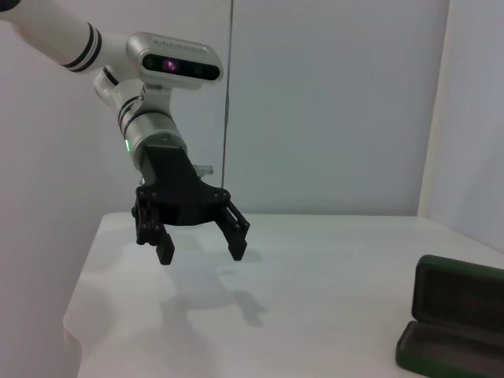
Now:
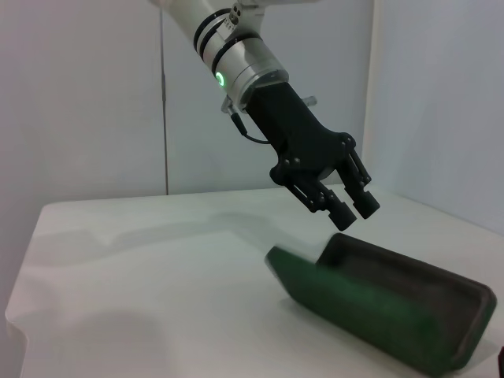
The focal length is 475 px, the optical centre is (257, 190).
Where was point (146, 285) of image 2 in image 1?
[198, 304]
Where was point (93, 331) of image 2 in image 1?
[146, 346]
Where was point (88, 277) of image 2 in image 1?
[143, 291]
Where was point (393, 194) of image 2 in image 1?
[452, 232]
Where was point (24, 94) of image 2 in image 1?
[95, 108]
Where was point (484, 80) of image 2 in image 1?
out of view
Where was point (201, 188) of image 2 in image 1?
[253, 209]
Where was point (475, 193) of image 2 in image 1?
out of view
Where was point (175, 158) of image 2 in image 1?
[231, 178]
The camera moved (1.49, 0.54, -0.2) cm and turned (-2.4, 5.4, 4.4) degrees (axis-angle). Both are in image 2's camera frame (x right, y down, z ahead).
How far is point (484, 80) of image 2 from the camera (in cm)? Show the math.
Same point in image 1: out of view, so can't triangulate
Estimated depth ≈ 68.7 cm
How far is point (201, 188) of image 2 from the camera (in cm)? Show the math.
Same point in image 1: (253, 209)
Lens distortion: small
Without the rotation = (253, 209) rotated by (2.4, -5.4, -4.4) degrees = (209, 191)
Shift in x = 209 - 201 = 8 px, too small to triangulate
Estimated depth ≈ 88.0 cm
